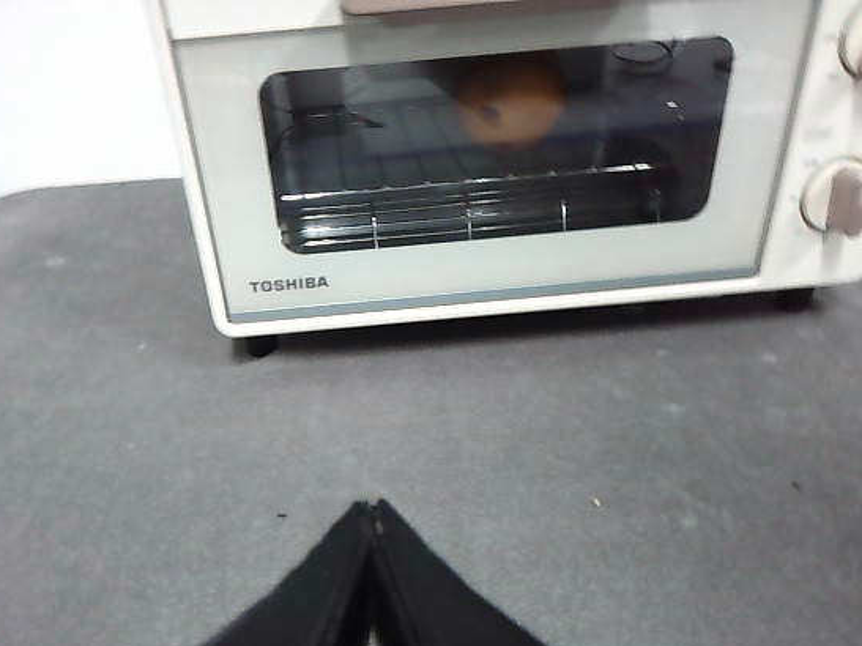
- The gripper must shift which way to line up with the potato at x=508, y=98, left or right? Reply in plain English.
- I'm going with right.
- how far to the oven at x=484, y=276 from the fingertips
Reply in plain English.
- 0.282 m, roughly.
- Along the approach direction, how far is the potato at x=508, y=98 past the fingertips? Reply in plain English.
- Roughly 0.258 m ahead of the tips.
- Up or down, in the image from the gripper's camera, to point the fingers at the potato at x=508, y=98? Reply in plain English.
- Shift up.
